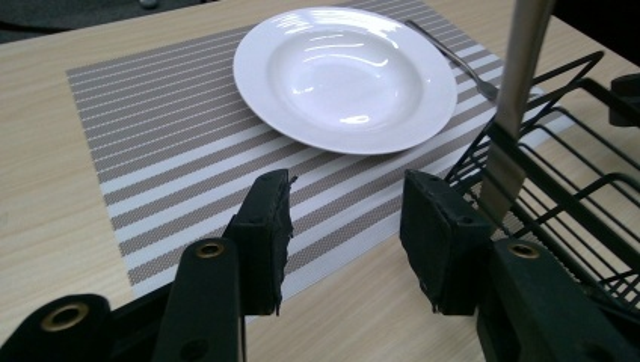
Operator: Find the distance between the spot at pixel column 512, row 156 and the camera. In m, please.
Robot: Approx. 0.141 meters
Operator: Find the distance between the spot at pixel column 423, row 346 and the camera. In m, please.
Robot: Approx. 0.212 meters
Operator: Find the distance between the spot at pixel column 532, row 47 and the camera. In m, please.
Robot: Approx. 0.111 meters
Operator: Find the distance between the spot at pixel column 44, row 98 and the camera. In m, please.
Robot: Approx. 0.296 meters
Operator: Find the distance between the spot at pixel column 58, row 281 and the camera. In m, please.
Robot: Approx. 0.212 meters
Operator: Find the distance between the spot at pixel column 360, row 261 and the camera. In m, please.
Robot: Approx. 0.240 meters
